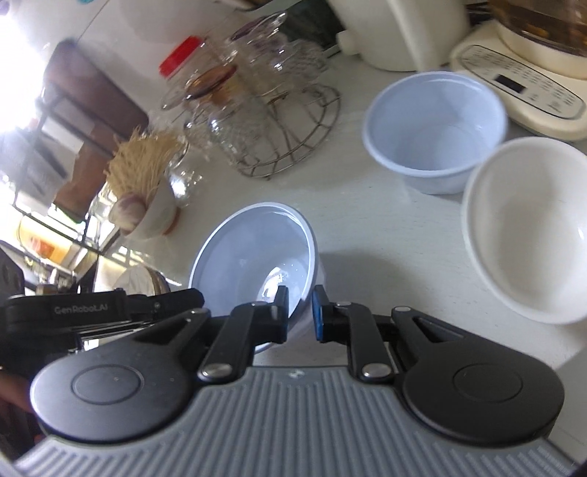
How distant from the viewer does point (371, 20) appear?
228 millimetres

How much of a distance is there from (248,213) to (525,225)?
207 millimetres

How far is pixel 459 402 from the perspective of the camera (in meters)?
0.04

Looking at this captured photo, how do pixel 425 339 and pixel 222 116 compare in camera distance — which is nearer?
pixel 425 339

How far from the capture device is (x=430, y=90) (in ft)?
0.68

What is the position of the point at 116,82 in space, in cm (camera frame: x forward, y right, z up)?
(41.3, -37.1, 29.5)

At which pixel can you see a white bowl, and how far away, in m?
[528,228], 0.145 m

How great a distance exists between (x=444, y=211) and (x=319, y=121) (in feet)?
0.61

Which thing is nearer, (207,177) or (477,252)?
(477,252)

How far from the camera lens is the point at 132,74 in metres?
0.41

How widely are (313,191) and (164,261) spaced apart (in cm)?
26.1

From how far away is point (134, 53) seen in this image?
1.248ft

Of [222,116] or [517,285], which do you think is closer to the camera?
[517,285]

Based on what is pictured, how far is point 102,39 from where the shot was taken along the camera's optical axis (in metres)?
0.33

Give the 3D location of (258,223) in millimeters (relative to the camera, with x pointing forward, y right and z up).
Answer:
(191, -26, 1)

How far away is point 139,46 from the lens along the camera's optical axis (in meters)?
0.37

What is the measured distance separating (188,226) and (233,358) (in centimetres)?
35.4

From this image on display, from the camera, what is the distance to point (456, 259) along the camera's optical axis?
0.17 meters
